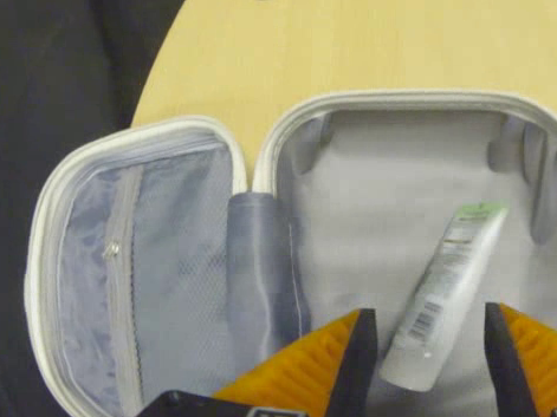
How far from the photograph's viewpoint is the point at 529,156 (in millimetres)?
241

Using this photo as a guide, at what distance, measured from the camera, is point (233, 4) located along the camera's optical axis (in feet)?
1.604

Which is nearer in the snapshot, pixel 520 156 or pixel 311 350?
pixel 311 350

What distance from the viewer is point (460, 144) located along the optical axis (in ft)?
0.906

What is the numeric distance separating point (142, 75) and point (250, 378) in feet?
4.322

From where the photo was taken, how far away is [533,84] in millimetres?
310

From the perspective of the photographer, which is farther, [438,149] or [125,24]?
[125,24]

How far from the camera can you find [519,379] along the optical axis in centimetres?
8.1

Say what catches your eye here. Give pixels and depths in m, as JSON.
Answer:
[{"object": "small white suitcase", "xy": [425, 247], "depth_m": 0.275}, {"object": "table", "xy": [496, 10], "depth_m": 0.358}]

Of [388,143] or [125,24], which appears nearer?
[388,143]

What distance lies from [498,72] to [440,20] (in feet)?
0.377

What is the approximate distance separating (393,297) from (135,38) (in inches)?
47.40

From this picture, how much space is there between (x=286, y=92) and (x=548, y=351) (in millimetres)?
361

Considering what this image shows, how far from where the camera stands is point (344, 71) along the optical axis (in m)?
0.375

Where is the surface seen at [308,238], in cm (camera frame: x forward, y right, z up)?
(30.7, 2.3, -2.7)

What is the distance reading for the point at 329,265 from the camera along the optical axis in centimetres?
29.6

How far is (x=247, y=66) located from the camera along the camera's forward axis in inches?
16.49

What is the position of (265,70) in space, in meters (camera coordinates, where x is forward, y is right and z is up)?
(0.408, -0.023, 0.174)
